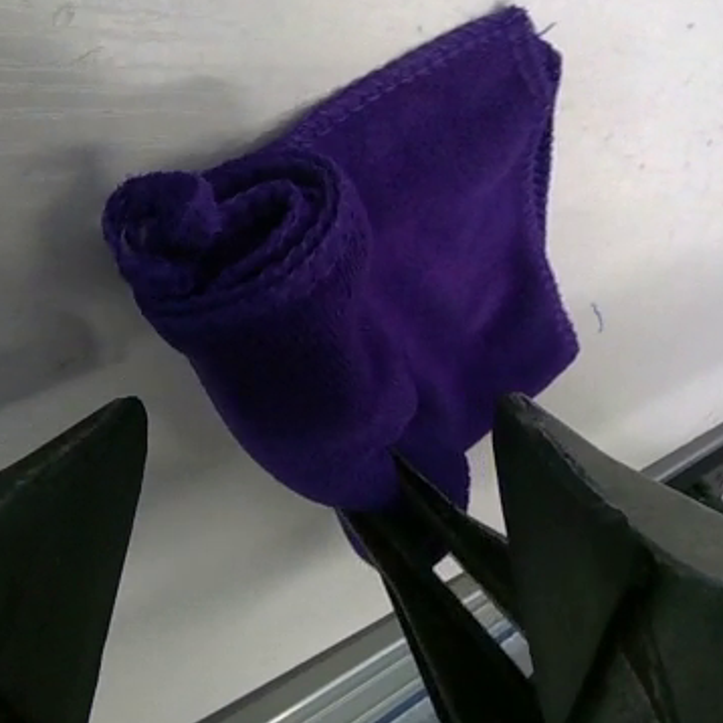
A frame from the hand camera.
Where does the dark purple towel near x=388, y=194 sit laterally compared with the fingertips in cm? Right: 1.4 cm.
Find the distance between the dark purple towel and the camera. [cm] Approx. 18.1 cm.
